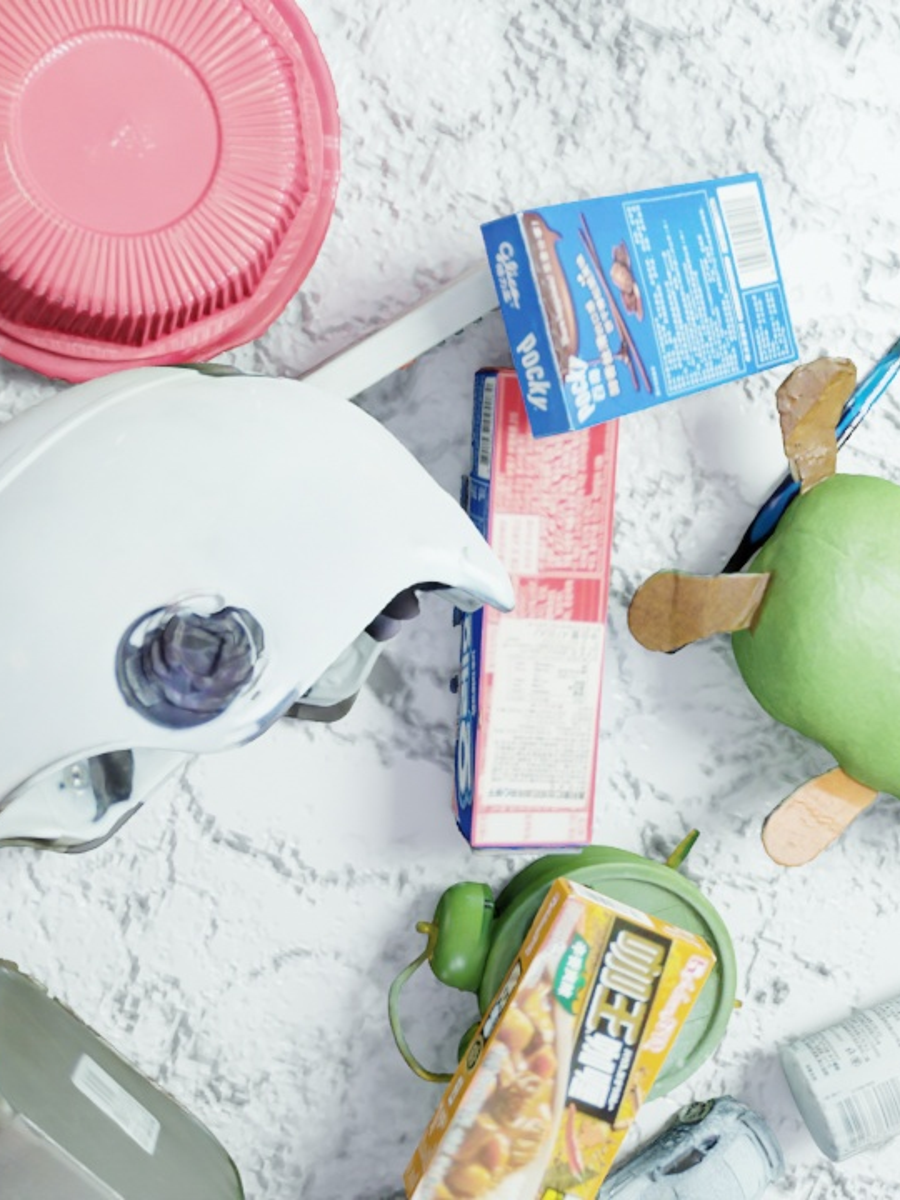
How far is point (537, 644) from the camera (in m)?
0.638
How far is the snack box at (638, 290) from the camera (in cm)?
62.7
